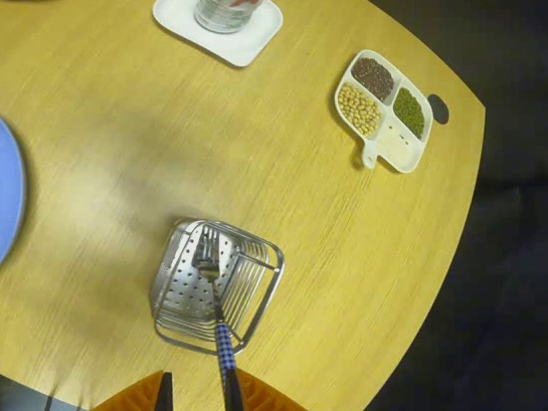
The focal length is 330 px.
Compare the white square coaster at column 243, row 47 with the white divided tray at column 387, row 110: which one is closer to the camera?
the white square coaster

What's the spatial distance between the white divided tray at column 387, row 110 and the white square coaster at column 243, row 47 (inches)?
7.9 in

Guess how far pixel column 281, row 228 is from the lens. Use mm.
356 mm

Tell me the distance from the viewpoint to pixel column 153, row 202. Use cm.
29.9 cm

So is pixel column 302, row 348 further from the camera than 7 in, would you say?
yes

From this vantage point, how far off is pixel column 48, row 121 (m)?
0.258 m

